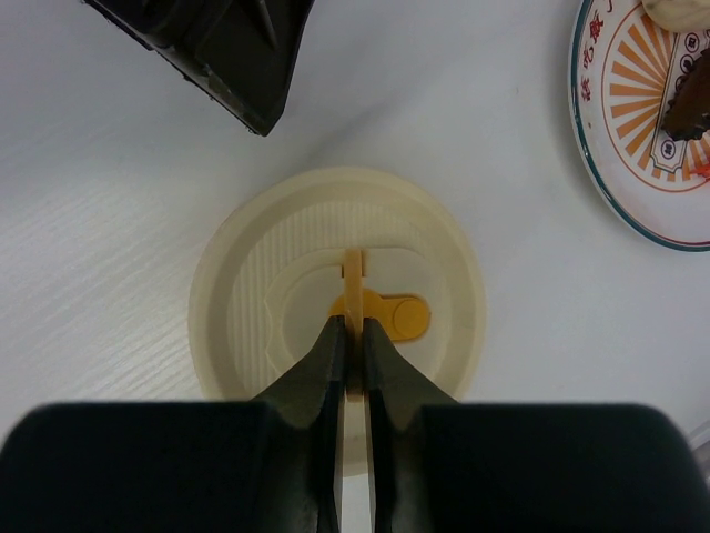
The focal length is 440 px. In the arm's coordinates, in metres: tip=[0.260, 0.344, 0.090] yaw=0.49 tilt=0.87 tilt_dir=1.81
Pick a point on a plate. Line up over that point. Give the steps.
Plate: at (629, 63)
Going straight down, the gripper lands at: (314, 304)
Offset right in the picture: about 0.196 m
Offset up in the picture: about 0.142 m
Picture right, in the arm's axes = (cos(yaw), sin(yaw)) = (cos(0.49), sin(0.49)) = (0.882, 0.471)
Picture up, in the arm's axes = (-sin(yaw), cos(yaw)) = (-0.471, 0.882)
Move = offset right * picture right + offset up * picture up = 0.196 * (0.882, 0.471) + 0.142 * (-0.471, 0.882) = (0.106, 0.218) m
Target = tip + move = (0.260, 0.344) + (0.106, 0.218) = (0.366, 0.562) m
Length of the move = sqrt(0.106^2 + 0.218^2) = 0.242 m
Lined up to begin with (within 0.02 m)? 0.242 >= 0.02, so no
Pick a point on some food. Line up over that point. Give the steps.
Food: at (686, 121)
Going straight down, the gripper lands at: (314, 304)
Offset right in the picture: about 0.222 m
Offset up in the picture: about 0.104 m
Picture right, in the arm's axes = (cos(yaw), sin(yaw)) = (cos(0.49), sin(0.49)) = (0.882, 0.471)
Picture up, in the arm's axes = (-sin(yaw), cos(yaw)) = (-0.471, 0.882)
Move = offset right * picture right + offset up * picture up = 0.222 * (0.882, 0.471) + 0.104 * (-0.471, 0.882) = (0.147, 0.196) m
Target = tip + move = (0.260, 0.344) + (0.147, 0.196) = (0.407, 0.540) m
Length of the move = sqrt(0.147^2 + 0.196^2) = 0.245 m
Lined up to begin with (within 0.02 m)? 0.245 >= 0.02, so no
